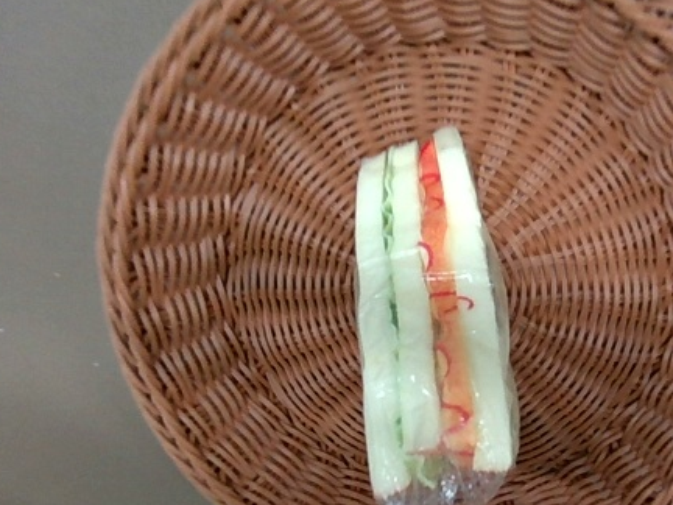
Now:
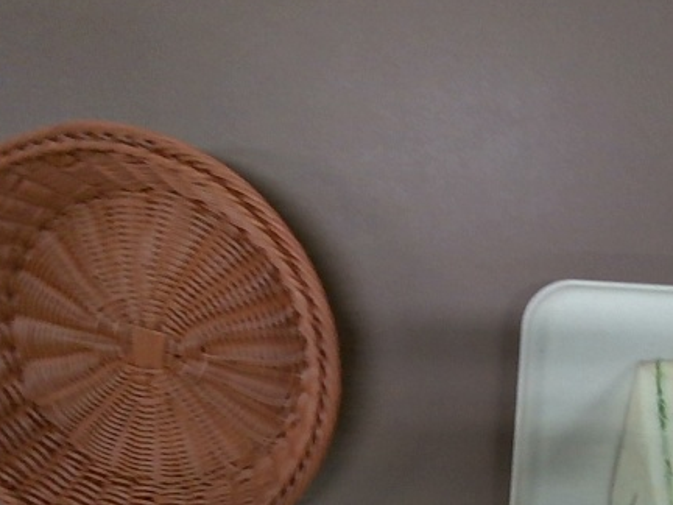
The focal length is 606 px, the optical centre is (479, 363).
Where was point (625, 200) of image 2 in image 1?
out of view
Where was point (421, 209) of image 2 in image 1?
out of view
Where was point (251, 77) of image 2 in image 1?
out of view
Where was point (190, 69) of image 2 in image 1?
out of view
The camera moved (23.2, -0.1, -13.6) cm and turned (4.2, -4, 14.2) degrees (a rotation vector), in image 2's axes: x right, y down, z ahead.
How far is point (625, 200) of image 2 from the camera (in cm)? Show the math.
Match in image 1: out of view, so can't triangulate
Estimated depth ≈ 40.6 cm
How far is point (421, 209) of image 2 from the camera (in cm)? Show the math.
Match in image 1: out of view, so can't triangulate
Estimated depth ≈ 41.4 cm
